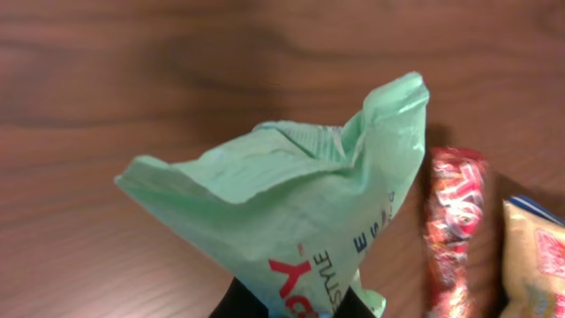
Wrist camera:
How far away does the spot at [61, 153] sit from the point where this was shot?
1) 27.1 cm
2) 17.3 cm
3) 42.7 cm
2)
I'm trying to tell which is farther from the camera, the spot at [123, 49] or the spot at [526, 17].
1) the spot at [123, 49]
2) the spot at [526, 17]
2)
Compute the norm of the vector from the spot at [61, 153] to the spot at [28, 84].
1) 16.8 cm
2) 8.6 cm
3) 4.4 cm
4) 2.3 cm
3)
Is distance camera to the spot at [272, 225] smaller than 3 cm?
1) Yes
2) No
2)
